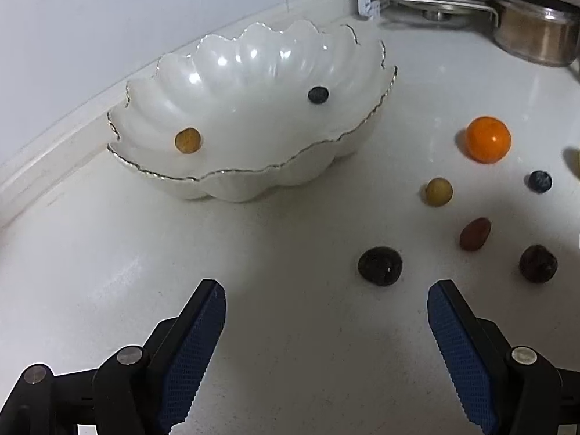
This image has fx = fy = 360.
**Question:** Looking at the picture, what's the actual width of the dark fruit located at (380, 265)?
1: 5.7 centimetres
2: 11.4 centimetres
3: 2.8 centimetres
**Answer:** 3

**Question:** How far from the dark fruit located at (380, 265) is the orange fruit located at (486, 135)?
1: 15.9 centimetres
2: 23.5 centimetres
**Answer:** 1

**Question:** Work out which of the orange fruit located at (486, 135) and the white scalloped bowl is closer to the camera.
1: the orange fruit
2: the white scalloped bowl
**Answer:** 1

